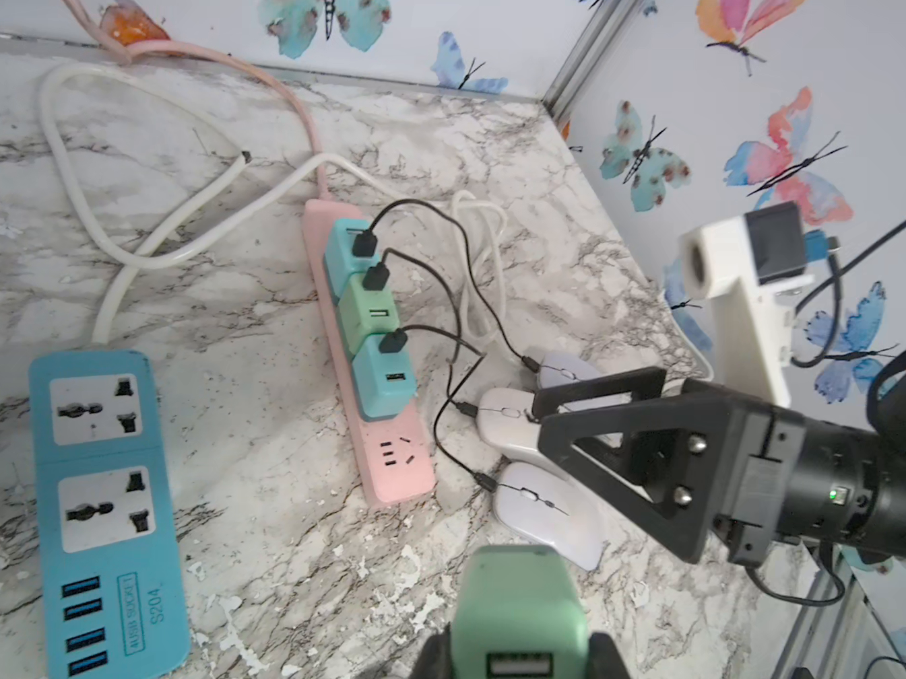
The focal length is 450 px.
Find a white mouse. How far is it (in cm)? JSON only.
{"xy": [543, 507], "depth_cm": 36.7}
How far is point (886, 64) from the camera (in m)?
0.459
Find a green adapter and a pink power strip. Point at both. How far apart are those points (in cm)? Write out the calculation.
Green adapter: pixel (521, 633), depth ≈ 7.5 cm
Pink power strip: pixel (390, 445), depth ≈ 31.2 cm
Offset across the image ≈ 8.2 cm
Depth offset = 31.2 - 7.5 = 23.7 cm
Straight-line distance = √(offset across the image² + depth offset²) = √(8.2² + 23.7²) = 25.1 cm
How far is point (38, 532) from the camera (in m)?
0.226
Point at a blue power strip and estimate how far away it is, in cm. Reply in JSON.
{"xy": [107, 532], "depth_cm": 21.6}
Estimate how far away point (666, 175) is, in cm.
64.5
